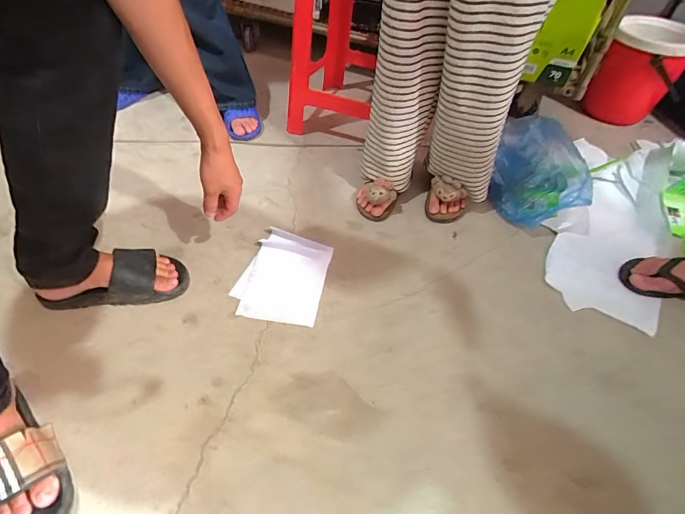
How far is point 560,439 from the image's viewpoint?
578mm

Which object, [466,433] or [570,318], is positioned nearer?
[466,433]

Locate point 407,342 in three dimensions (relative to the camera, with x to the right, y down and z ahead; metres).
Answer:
(0.112, 0.147, 0.671)

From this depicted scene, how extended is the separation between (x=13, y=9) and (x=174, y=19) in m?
0.155

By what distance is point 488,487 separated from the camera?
0.538 m

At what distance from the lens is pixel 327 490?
530 mm

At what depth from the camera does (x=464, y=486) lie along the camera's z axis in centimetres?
53.5

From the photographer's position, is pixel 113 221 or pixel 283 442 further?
pixel 113 221

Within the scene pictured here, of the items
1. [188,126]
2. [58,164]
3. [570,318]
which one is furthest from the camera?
[188,126]

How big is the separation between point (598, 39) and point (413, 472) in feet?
3.329

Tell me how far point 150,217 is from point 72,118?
0.392m

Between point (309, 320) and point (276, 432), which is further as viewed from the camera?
point (309, 320)

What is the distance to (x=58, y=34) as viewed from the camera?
0.425 m

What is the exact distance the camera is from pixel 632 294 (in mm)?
742

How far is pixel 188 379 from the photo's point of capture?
0.624m

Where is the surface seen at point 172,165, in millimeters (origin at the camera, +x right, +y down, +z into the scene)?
(-425, -230, 973)

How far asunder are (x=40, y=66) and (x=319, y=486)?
615mm

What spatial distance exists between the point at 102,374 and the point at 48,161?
334mm

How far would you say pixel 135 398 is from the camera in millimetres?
600

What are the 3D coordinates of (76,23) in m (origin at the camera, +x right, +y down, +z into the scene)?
(-0.293, -0.257, 0.428)

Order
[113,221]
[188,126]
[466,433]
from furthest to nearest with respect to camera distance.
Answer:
[188,126] → [113,221] → [466,433]

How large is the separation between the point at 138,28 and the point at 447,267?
24.44 inches

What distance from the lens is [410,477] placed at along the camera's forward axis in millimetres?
544
